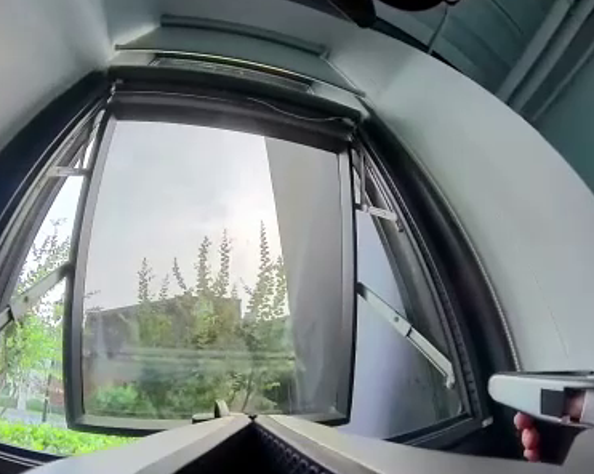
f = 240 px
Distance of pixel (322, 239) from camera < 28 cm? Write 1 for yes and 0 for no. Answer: 0
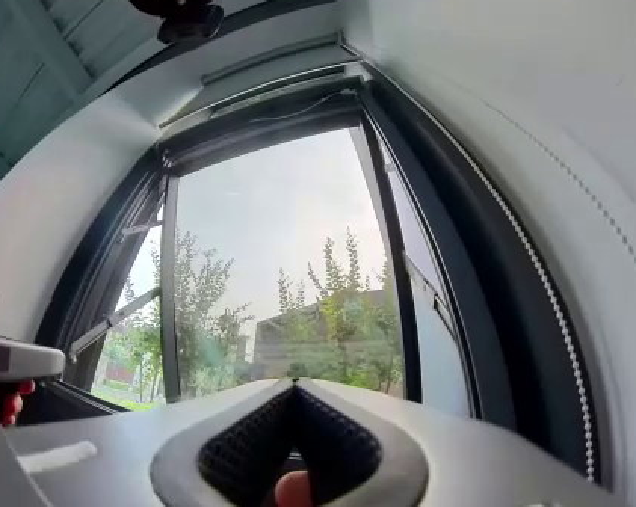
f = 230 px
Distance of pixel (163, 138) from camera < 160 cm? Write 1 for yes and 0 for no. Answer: 1
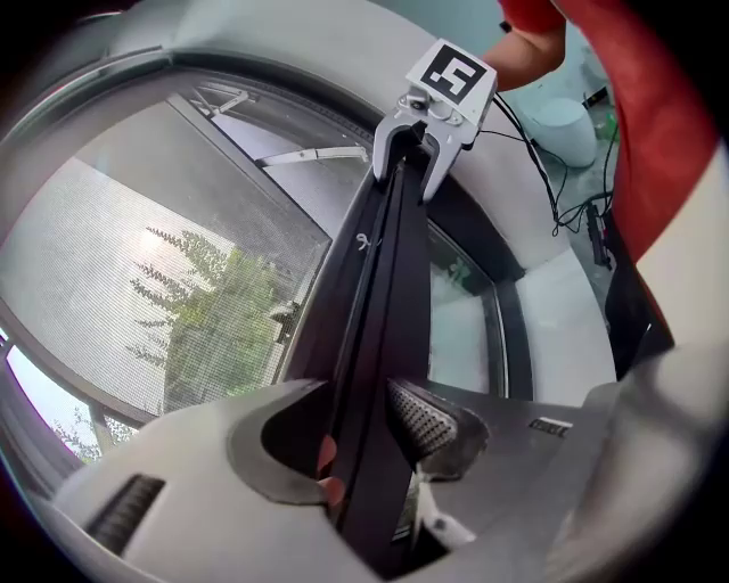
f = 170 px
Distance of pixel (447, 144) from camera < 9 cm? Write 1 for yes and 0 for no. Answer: 0
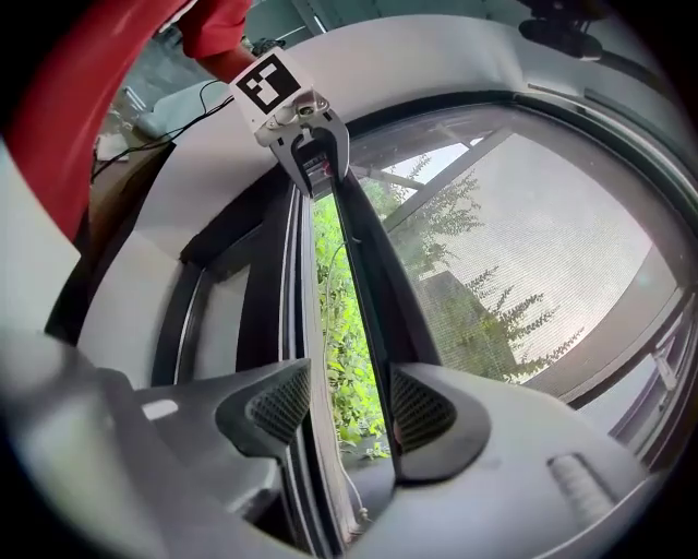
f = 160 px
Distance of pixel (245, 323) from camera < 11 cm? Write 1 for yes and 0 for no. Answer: 0
